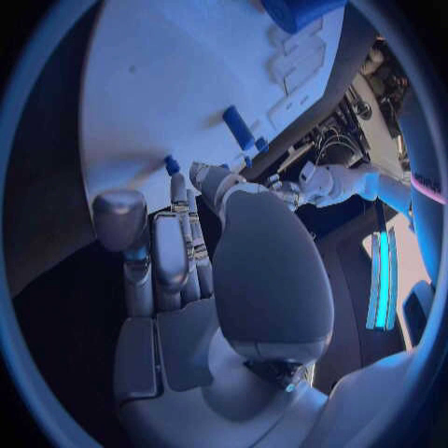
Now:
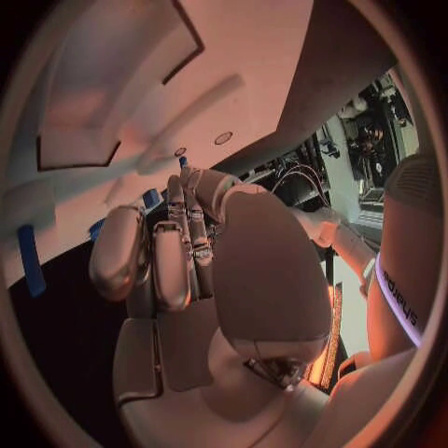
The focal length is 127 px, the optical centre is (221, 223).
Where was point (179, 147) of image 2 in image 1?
[290, 102]
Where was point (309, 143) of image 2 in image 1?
[343, 105]
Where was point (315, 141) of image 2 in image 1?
[347, 103]
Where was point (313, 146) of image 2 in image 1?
[347, 108]
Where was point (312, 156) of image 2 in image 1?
[349, 118]
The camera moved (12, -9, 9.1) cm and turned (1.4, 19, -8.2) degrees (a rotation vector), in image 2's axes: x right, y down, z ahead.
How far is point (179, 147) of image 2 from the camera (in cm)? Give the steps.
Same point in image 1: (290, 102)
Lens distortion: too large to triangulate
Depth ≈ 10.6 cm
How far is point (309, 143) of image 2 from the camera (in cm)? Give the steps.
Same point in image 1: (343, 105)
Lens distortion: too large to triangulate
Depth ≈ 47.1 cm
